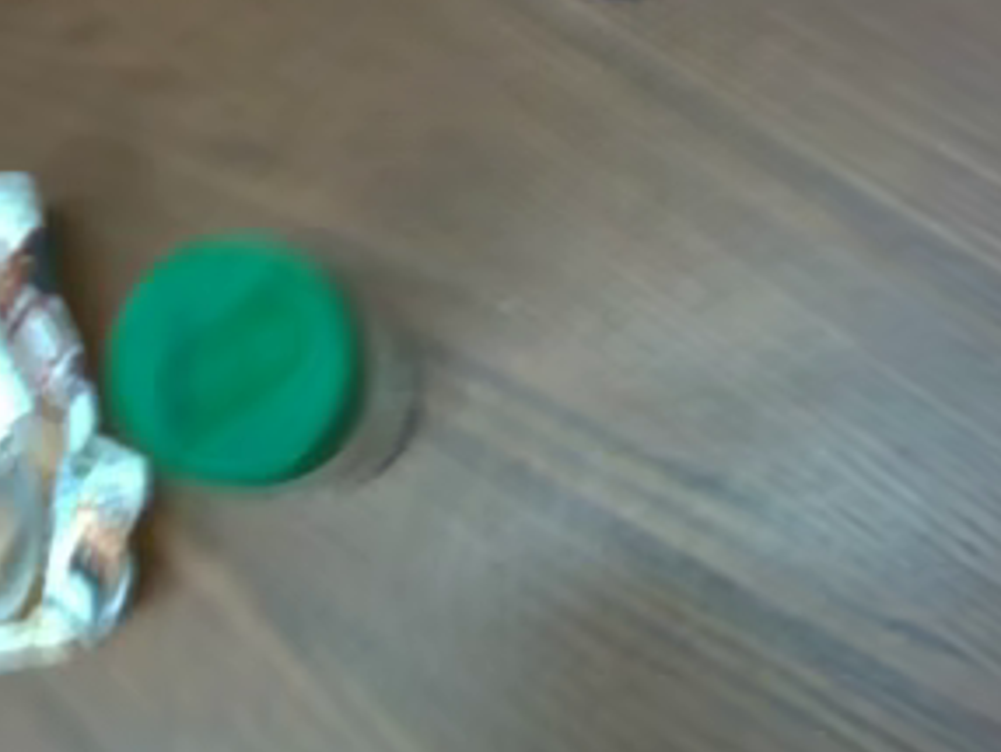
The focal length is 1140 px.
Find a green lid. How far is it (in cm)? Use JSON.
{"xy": [232, 355], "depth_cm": 29.0}
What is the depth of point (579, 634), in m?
0.344
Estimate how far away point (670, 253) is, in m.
0.350
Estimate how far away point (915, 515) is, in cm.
32.5
